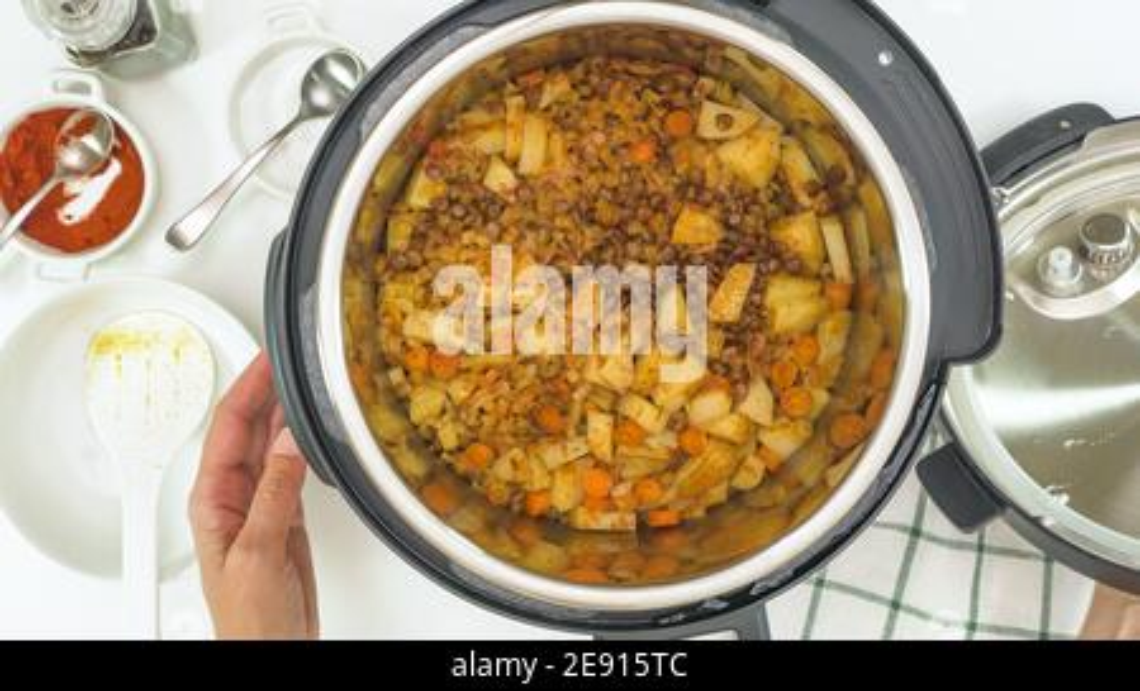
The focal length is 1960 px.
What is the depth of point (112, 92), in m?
0.900
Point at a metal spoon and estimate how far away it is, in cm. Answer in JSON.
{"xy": [315, 105], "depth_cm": 87.8}
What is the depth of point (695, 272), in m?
0.812
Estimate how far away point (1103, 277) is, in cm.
88.4
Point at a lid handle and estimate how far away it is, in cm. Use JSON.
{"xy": [1042, 140], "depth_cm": 86.2}
